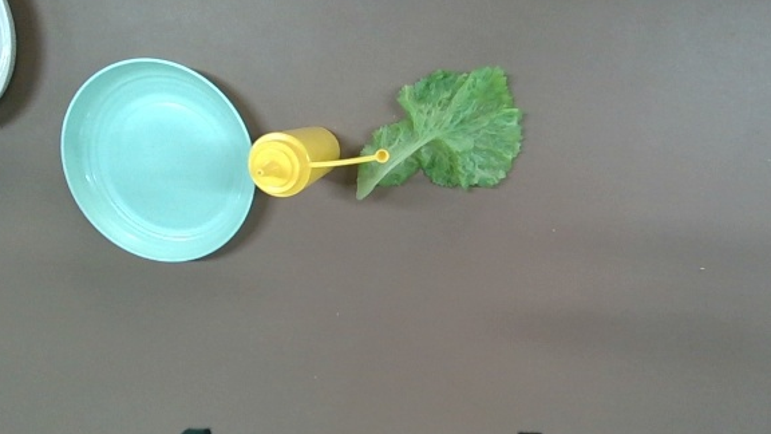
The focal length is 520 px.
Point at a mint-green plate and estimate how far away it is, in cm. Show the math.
Location: (157, 160)
Edges: (149, 57), (163, 261)
Span in the image = sqrt((163 - 149)**2 + (261 - 57)**2) = 204 px
Physical span ~ 20.1 cm
Depth = focal length * physical span / span in the image = 520 * 20.1 / 204 = 51.2 cm
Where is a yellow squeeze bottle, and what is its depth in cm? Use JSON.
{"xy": [293, 161], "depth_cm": 37.2}
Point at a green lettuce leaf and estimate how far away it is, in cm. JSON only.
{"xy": [455, 129], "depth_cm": 48.3}
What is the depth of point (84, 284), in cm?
58.1
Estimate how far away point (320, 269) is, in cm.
55.3
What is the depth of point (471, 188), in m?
0.515
